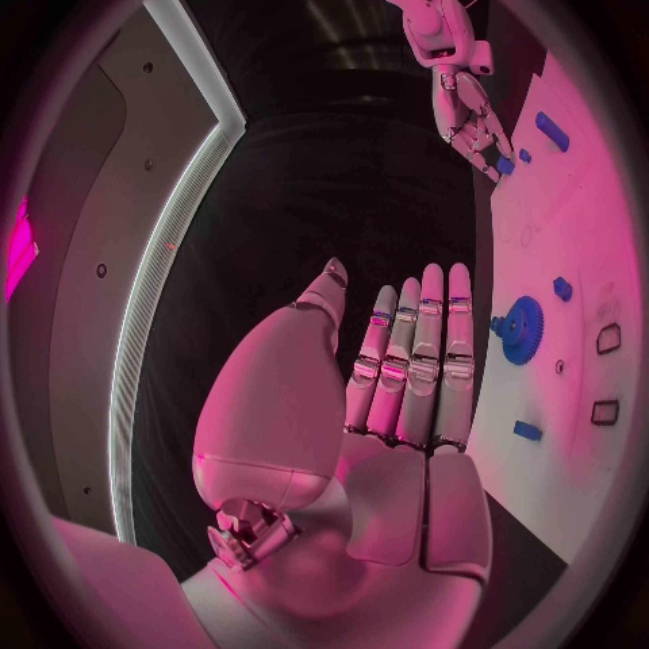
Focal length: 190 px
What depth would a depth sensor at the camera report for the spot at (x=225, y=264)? 79.3 centimetres
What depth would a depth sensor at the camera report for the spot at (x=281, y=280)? 68.3 centimetres
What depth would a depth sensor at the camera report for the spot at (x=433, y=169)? 62.6 centimetres
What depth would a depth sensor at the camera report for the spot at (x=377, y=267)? 59.6 centimetres
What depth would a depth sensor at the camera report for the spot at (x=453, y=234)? 54.2 centimetres
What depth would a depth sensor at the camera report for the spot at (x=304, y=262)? 67.4 centimetres
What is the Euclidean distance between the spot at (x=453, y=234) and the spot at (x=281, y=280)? 65.5 centimetres
